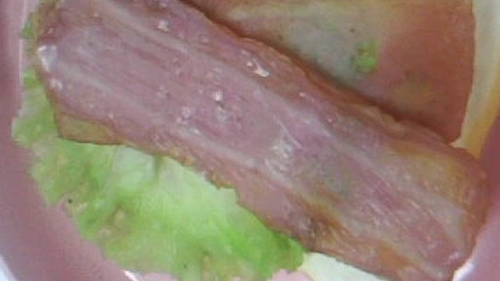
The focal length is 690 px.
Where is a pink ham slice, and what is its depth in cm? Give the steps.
Position in the image: (138, 71)
Endpoints: (39, 17), (465, 257)
Apparent size = √((465 − 39)² + (257 − 17)²) = 489 px
True size ≈ 13.9 cm
Depth = focal length × true size ÷ apparent size = 690 × 13.9 ÷ 489 = 19.6 cm
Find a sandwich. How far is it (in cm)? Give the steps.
Position in the image: (237, 117)
Endpoints: (24, 32), (485, 137)
Apparent size = √((485 − 24)² + (137 − 32)²) = 473 px
True size ≈ 13.9 cm
Depth = focal length × true size ÷ apparent size = 690 × 13.9 ÷ 473 = 20.3 cm
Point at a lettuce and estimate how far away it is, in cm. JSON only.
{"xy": [156, 217], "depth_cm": 21.4}
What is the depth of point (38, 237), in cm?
23.4
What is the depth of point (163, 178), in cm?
20.9
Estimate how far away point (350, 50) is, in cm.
17.2
